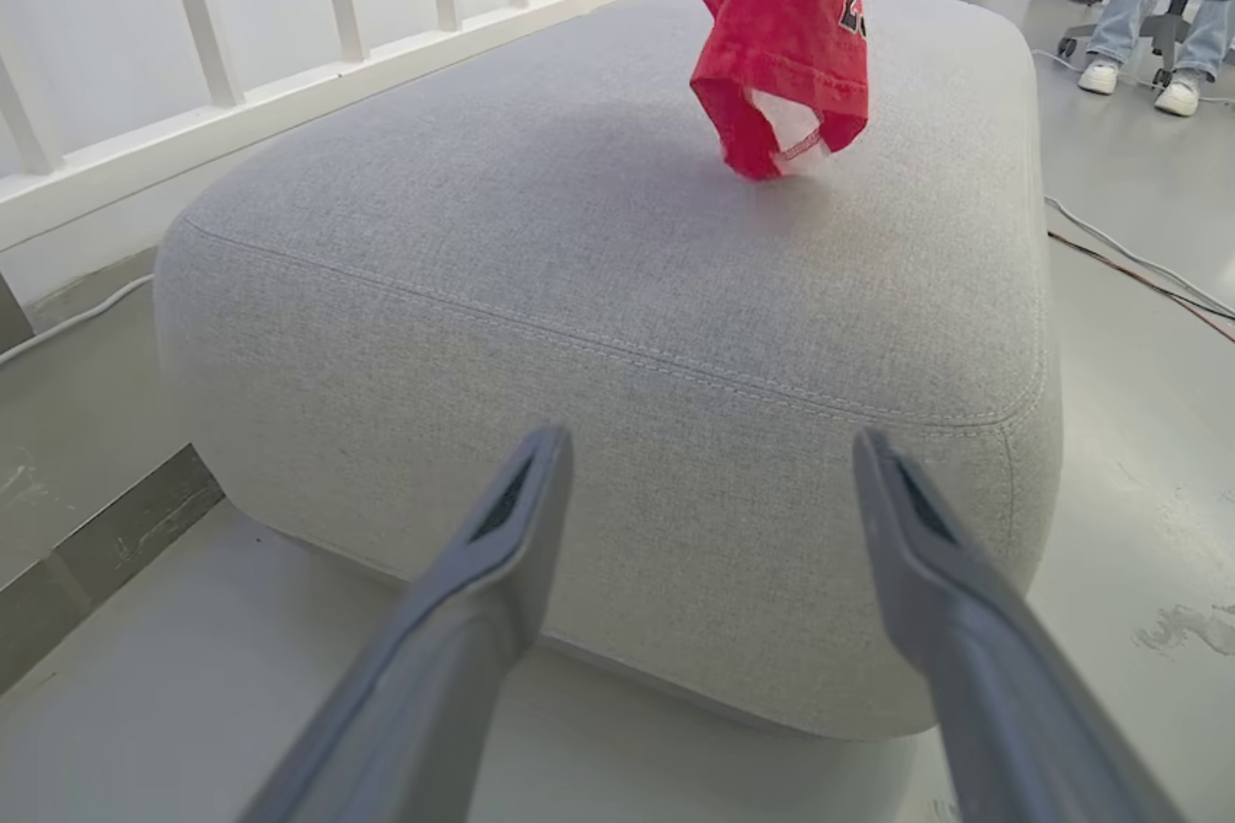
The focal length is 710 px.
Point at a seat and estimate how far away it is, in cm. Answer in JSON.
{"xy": [630, 273], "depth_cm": 35.5}
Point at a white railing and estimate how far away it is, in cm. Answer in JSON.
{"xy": [196, 116], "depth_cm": 67.0}
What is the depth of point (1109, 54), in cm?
185.9
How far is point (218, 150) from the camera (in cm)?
68.1
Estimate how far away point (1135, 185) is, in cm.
150.2
